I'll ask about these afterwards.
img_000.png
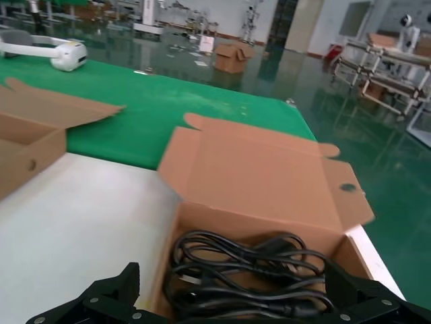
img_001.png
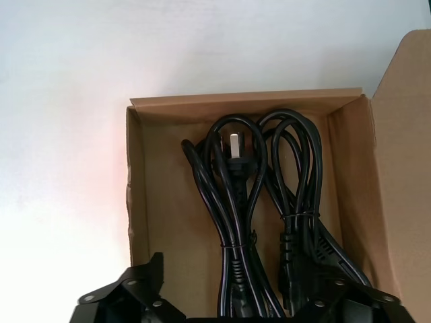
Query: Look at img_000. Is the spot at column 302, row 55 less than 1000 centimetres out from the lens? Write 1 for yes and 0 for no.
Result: 1
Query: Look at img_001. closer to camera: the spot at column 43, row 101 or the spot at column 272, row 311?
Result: The spot at column 272, row 311.
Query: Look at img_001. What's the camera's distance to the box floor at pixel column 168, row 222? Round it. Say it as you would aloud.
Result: Twenty-two centimetres.
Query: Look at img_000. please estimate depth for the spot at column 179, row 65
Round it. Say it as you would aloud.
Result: Three hundred sixty-eight centimetres.
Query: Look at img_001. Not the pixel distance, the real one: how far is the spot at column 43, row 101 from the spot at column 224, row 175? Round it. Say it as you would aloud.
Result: Seventeen centimetres.
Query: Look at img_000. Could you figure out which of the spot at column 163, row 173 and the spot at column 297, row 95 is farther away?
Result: The spot at column 297, row 95.
